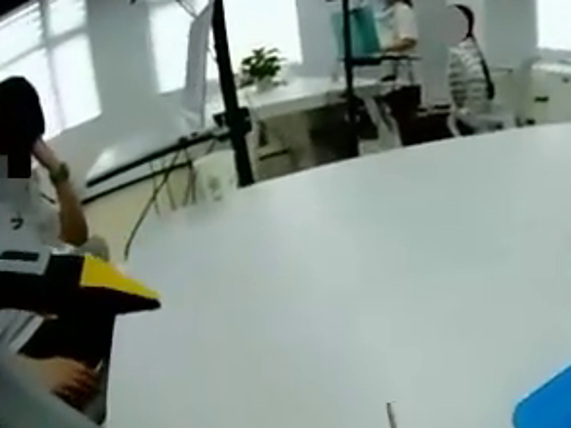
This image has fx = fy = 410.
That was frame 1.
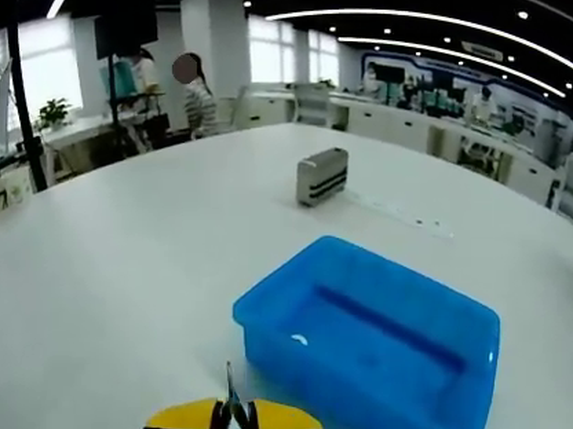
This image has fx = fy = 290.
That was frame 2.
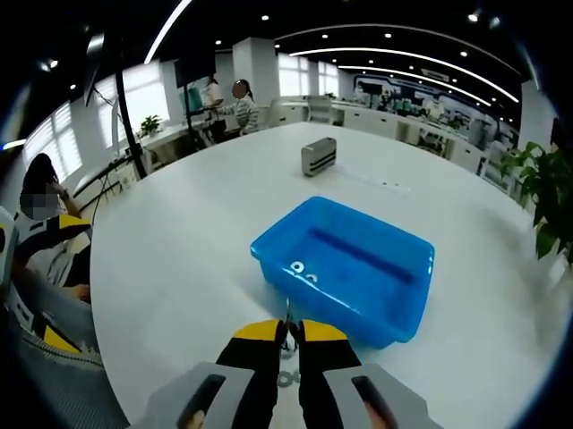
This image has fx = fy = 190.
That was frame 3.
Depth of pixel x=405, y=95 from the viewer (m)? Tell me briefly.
The range from the camera to pixel x=405, y=95 is 3.334 metres.
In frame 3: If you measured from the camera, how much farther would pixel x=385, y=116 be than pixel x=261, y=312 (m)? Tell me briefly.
Relative to the camera, pixel x=385, y=116 is deeper than pixel x=261, y=312 by 1.696 metres.
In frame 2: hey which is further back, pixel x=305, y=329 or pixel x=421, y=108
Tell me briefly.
Out of pixel x=305, y=329 and pixel x=421, y=108, the one further from the camera is pixel x=421, y=108.
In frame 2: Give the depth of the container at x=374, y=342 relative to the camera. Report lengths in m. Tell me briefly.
The camera is separated from the container at x=374, y=342 by 0.207 metres.
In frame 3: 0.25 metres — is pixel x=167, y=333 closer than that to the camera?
Yes.
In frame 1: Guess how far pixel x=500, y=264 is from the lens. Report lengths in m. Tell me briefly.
Looking through the camera, pixel x=500, y=264 is about 0.362 metres away.
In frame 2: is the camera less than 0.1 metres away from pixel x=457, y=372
No.
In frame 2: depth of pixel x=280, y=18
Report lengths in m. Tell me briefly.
Pixel x=280, y=18 has a depth from the camera of 5.290 metres.
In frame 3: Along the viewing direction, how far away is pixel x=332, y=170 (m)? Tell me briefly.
Relative to the camera, pixel x=332, y=170 sits at a depth of 0.434 metres.
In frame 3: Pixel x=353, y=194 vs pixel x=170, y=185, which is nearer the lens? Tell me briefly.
Of pixel x=353, y=194 and pixel x=170, y=185, the camera is closer to pixel x=353, y=194.
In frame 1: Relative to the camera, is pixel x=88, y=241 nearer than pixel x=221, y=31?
No.
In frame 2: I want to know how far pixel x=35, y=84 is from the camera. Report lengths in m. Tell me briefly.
The estimated depth of pixel x=35, y=84 from the camera is 2.674 metres.
